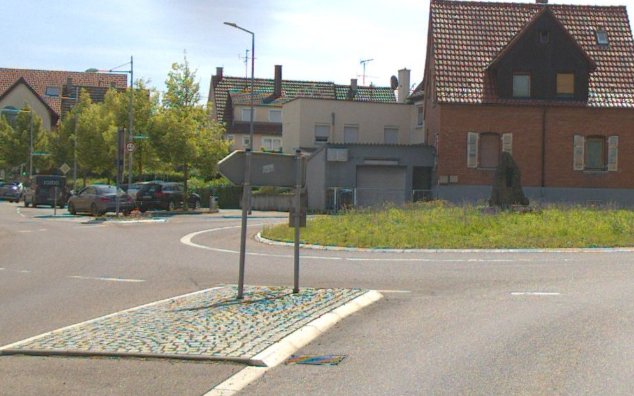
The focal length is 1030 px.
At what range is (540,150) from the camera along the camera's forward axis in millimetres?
45415

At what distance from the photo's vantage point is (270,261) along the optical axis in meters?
19.9

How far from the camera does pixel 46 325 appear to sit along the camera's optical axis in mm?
11184

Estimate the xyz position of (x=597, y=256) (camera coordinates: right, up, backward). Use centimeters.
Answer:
(545, -109, -1967)

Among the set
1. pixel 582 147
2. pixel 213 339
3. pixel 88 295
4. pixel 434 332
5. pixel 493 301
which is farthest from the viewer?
pixel 582 147

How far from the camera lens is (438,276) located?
646 inches

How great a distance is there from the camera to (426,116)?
172 feet

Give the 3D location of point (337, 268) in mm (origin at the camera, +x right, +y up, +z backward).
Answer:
(368, -1196, -18206)

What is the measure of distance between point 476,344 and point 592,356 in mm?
1243

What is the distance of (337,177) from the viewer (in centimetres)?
4793

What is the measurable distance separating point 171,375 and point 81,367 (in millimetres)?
819

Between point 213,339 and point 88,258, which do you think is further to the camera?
point 88,258

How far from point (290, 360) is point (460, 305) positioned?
407 cm

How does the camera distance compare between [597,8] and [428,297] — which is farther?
[597,8]

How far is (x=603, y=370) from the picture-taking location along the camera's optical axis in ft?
26.3

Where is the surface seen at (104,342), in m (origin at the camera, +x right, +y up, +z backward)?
(-1.87, -1.22, -9.29)

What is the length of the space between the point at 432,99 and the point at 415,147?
248 centimetres

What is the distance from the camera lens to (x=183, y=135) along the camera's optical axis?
168 ft

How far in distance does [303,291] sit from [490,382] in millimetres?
5678

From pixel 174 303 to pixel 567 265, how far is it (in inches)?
330

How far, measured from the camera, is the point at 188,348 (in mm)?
9065

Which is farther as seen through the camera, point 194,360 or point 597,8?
point 597,8

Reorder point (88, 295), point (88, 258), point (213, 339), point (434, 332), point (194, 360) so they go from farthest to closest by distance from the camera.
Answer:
point (88, 258), point (88, 295), point (434, 332), point (213, 339), point (194, 360)
